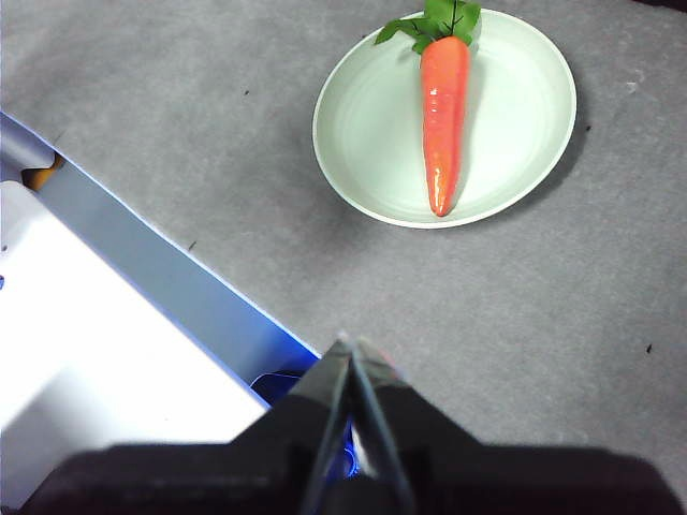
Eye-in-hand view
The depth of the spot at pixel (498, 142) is 38 cm.
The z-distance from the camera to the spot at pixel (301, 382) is 10 cm.
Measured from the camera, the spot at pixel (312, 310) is 37 cm away.
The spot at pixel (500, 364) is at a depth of 32 cm.
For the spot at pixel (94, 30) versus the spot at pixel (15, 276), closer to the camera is the spot at pixel (15, 276).
